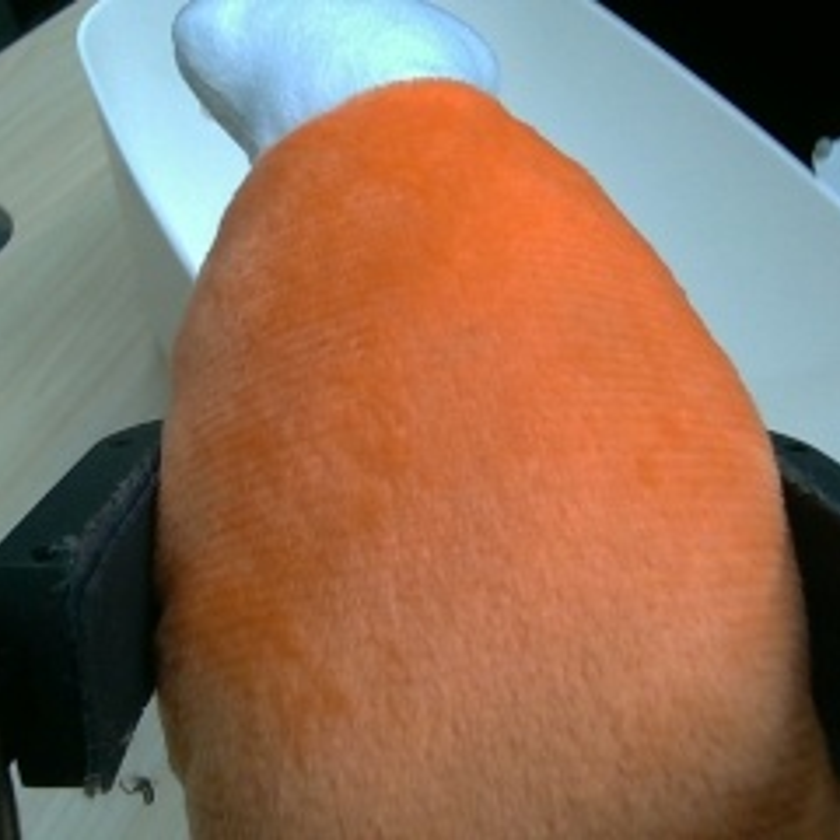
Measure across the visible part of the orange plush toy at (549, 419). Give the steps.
True span ≈ 5.7 cm
Edges: (166, 419), (757, 419)
Apparent span = 757 - 166 = 591 px
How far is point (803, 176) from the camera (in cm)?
24.7
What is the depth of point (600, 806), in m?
0.055
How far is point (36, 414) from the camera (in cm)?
32.6
